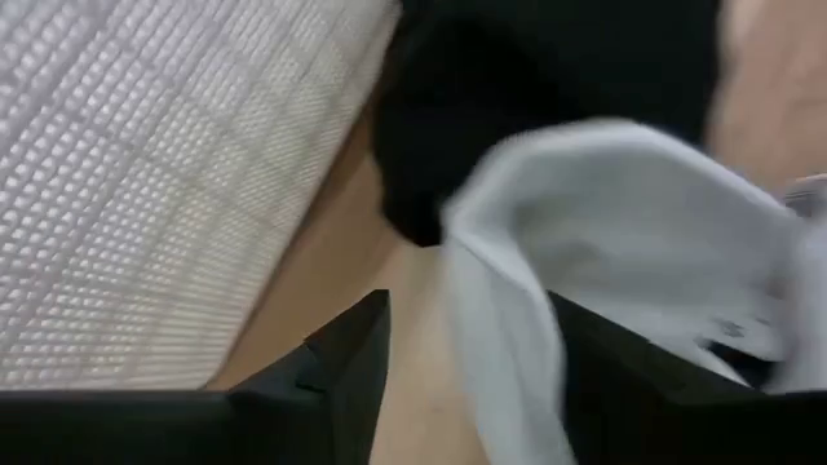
### in my own camera frame should I move up or down so I'm pointing straight at the white garment located at <620, 233>
up

### The white garment located at <620, 233> - right of the hand or not? (Y/N)
Y

